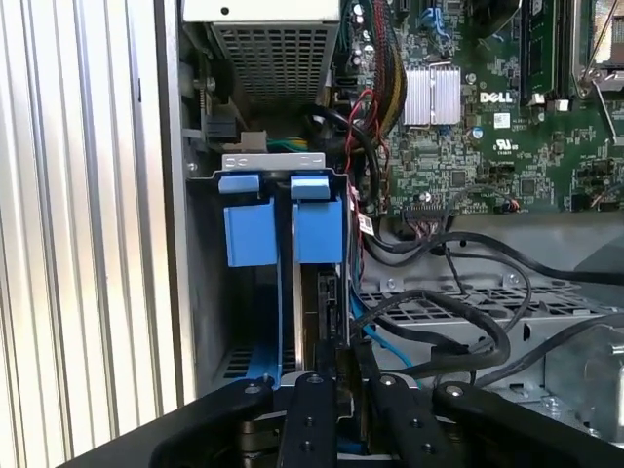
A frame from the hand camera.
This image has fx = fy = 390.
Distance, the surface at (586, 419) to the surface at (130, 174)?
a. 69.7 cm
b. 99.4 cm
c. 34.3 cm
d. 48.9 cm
c
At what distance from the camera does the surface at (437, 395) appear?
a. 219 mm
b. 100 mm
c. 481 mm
b
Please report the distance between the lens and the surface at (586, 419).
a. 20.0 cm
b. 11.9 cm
a
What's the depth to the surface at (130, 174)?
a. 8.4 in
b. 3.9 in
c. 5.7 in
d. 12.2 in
d
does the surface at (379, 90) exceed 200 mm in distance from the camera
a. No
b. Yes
b
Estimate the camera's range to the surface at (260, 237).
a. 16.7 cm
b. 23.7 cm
a
